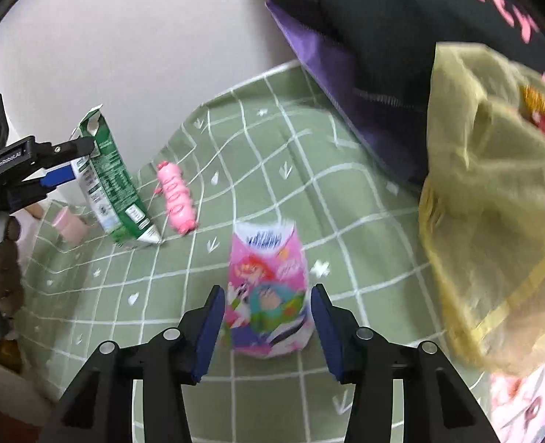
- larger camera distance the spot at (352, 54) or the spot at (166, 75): The spot at (166, 75).
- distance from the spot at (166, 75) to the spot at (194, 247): 0.266 meters.
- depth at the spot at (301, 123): 0.256 meters.
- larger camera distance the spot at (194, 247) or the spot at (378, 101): The spot at (194, 247).
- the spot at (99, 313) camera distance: 0.219 meters.
